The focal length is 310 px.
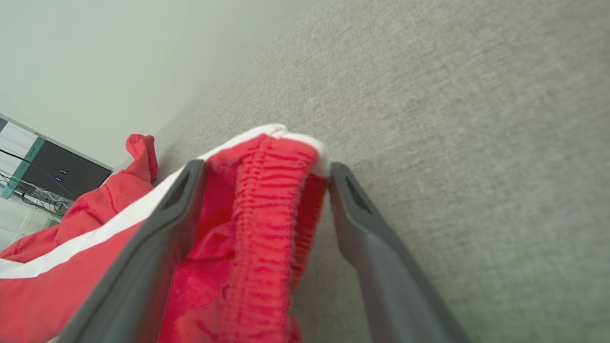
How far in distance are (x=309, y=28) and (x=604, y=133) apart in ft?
0.663

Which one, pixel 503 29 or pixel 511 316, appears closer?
pixel 511 316

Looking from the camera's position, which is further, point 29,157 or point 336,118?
point 29,157

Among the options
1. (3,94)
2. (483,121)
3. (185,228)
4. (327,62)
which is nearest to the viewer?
(185,228)

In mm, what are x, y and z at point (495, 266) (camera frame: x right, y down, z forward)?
(51, 25, 89)

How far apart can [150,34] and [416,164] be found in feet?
2.248

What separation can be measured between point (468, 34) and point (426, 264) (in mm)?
96

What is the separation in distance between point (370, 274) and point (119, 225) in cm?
14.9

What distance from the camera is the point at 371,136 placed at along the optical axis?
0.138 m

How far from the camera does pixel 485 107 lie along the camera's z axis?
0.112 m

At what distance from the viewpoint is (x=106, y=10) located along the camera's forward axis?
0.568 m

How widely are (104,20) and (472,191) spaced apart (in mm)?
751

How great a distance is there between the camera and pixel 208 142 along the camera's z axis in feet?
0.836

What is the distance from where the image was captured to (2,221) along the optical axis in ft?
6.421

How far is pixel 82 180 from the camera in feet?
5.747

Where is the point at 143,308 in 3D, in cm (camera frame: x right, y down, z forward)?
(-3.3, 2.8, 6.1)

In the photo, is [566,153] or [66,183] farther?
[66,183]

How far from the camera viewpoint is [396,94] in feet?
0.464

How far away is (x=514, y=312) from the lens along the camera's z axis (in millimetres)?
83

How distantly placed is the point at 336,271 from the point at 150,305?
71mm

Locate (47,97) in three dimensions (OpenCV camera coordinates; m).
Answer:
(-0.704, -0.202, 0.752)

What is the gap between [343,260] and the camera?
118mm

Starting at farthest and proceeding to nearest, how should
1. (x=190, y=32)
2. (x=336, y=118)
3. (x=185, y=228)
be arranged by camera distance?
(x=190, y=32)
(x=336, y=118)
(x=185, y=228)
